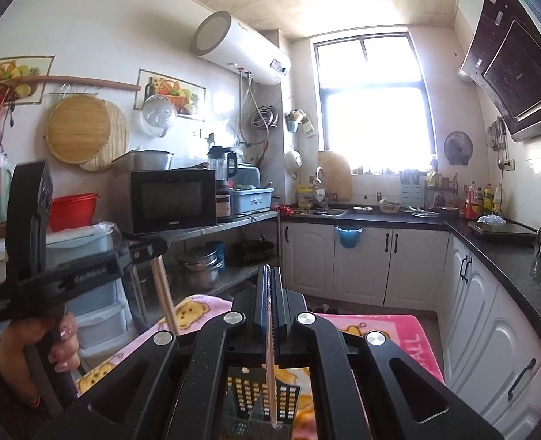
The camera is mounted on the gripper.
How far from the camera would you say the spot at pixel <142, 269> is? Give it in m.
Estimated at 1.13 m.
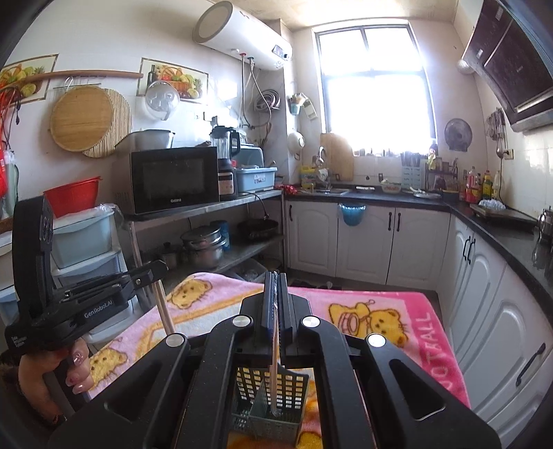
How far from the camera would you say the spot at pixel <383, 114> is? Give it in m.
Estimated at 1.64 m.
